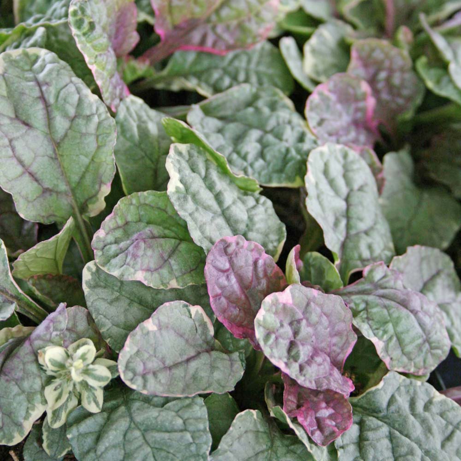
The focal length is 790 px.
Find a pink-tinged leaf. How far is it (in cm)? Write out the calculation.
Location: (397, 320)
Endpoints: (360, 279), (437, 364)
Apparent size = sqrt((437 - 360)^2 + (364 - 279)^2) = 115 px
Real size: about 3.8 cm
Distance from the camera = focal length * real size / apparent size = 790 * 3.8 / 115 = 26.1 cm
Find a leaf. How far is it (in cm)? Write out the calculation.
Location: (225, 70)
Endpoints: (147, 80), (286, 67)
Apparent size = sqrt((286 - 147)^2 + (80 - 67)^2) = 140 px
Real size: about 5.9 cm
Distance from the camera = focal length * real size / apparent size = 790 * 5.9 / 140 = 33.3 cm
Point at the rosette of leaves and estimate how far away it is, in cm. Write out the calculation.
Location: (73, 379)
Endpoints: (57, 427), (86, 338)
Apparent size = sqrt((86 - 57)^2 + (427 - 338)^2) = 94 px
Real size: about 2.8 cm
Distance from the camera = focal length * real size / apparent size = 790 * 2.8 / 94 = 23.5 cm
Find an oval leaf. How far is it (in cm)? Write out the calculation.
Location: (346, 207)
Endpoints: (326, 145), (367, 264)
Apparent size = sqrt((367 - 326)^2 + (264 - 145)^2) = 126 px
Real size: about 4.6 cm
Distance from the camera = focal length * real size / apparent size = 790 * 4.6 / 126 = 28.8 cm
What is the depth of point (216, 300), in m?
0.244
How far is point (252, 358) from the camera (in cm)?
27.6
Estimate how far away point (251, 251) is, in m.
0.252
